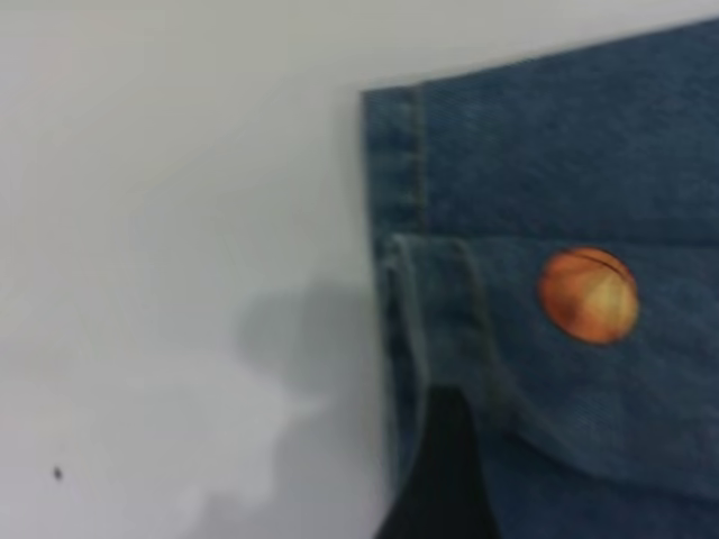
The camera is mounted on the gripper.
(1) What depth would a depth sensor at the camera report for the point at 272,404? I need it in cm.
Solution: It's roughly 18.2 centimetres from the lens.
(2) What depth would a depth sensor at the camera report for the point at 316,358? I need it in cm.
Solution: It's roughly 18.6 centimetres from the lens.
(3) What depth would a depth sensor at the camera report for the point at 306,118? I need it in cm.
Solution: It's roughly 20.8 centimetres from the lens.
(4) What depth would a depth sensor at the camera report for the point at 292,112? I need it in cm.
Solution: It's roughly 20.8 centimetres from the lens.
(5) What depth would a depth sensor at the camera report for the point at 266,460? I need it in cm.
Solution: It's roughly 17.7 centimetres from the lens.
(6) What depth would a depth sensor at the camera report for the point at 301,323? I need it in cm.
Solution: It's roughly 18.9 centimetres from the lens.
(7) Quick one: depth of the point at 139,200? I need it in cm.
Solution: Depth: 19.8 centimetres.
